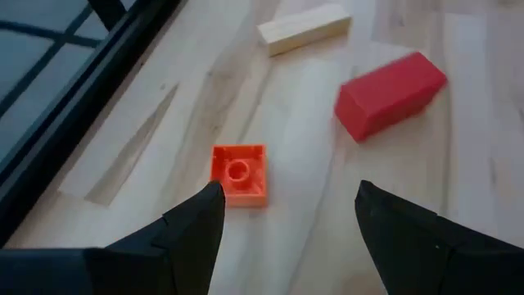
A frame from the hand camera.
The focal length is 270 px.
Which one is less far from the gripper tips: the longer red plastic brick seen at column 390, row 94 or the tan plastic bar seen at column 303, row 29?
the longer red plastic brick
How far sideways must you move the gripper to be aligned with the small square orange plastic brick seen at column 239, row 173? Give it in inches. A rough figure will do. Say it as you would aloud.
one inch to the left
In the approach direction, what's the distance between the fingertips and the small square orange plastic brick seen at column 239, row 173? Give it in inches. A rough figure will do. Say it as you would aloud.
two inches
